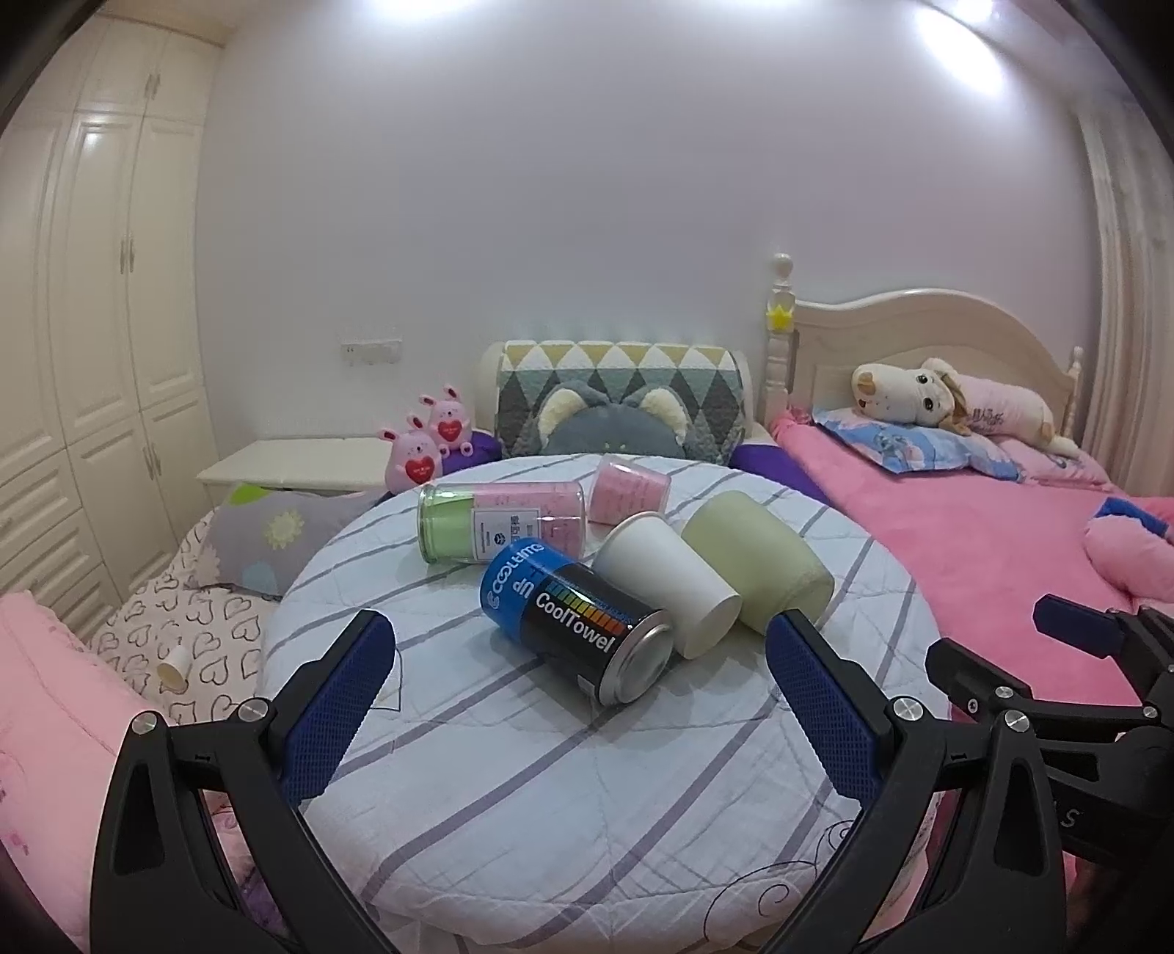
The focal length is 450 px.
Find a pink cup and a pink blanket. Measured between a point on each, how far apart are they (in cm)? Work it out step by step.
Pink cup: pixel (625, 492), depth: about 41.1 cm
Pink blanket: pixel (935, 531), depth: about 67.6 cm
Difference across the image: about 66.3 cm
Depth difference = 67.6 - 41.1 = 26.5 cm
Total distance = sqrt(difference across the image^2 + depth difference^2) = sqrt(66.3^2 + 26.5^2) = 71.4 cm
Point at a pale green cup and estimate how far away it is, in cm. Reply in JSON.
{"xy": [776, 574], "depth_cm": 26.5}
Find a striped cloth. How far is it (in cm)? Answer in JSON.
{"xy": [491, 809], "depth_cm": 17.2}
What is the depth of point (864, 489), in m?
0.86
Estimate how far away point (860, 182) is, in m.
1.00
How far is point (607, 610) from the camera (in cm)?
23.3
